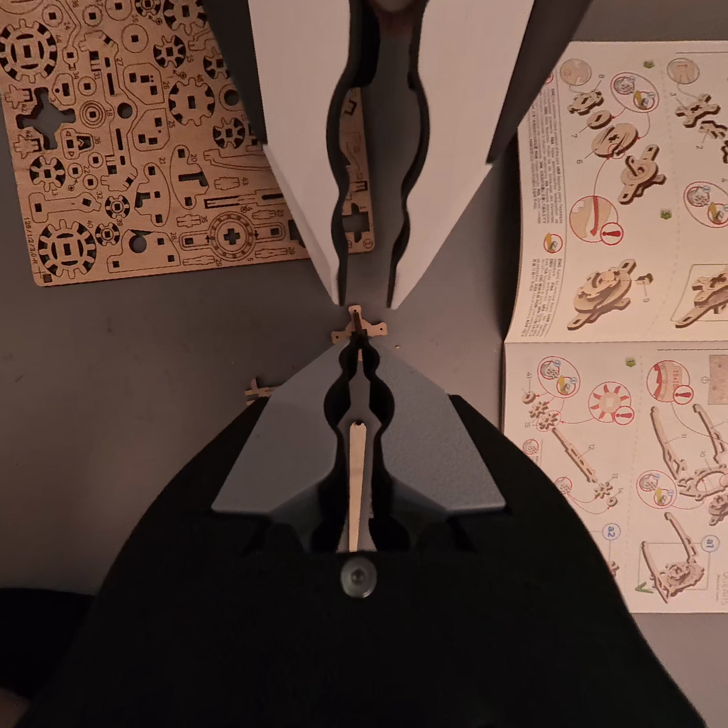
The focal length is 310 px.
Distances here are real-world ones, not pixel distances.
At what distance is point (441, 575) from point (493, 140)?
0.109 meters

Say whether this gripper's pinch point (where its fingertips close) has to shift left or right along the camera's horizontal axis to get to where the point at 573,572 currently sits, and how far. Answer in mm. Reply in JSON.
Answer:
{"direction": "right", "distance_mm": 39}

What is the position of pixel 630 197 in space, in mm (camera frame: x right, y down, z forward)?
(124, -77, 142)

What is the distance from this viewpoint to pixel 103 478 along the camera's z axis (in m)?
0.171

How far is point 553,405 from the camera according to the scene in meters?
0.164

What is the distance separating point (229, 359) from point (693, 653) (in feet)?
1.017

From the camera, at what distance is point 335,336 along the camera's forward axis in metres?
0.162

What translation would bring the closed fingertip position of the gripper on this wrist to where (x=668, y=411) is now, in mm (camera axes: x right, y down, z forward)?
(164, 38, 9)

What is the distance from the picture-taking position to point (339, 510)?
6.68 inches

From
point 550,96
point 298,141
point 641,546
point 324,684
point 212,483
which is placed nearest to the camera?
point 324,684

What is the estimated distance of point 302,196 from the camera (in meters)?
0.102

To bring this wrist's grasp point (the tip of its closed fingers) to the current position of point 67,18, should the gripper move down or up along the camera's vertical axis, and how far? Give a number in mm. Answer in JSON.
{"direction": "up", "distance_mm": 158}

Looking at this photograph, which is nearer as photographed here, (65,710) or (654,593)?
(65,710)

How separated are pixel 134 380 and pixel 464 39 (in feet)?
0.646

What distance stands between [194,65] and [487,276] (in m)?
0.182

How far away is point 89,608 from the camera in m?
0.169

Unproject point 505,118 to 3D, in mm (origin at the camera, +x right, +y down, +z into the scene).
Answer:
(39, -68, 84)

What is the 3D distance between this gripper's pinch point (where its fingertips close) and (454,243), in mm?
70

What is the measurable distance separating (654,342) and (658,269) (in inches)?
1.57

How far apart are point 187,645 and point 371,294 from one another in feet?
0.475

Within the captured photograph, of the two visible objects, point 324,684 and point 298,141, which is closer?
point 324,684

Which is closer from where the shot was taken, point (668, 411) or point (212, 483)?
point (212, 483)

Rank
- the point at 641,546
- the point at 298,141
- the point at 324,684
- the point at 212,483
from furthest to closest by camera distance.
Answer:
the point at 641,546
the point at 298,141
the point at 212,483
the point at 324,684

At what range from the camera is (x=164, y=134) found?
0.509 ft

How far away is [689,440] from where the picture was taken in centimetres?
16.4

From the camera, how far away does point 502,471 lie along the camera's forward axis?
72 millimetres

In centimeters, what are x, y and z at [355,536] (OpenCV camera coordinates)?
(-0.4, 9.5, 16.9)
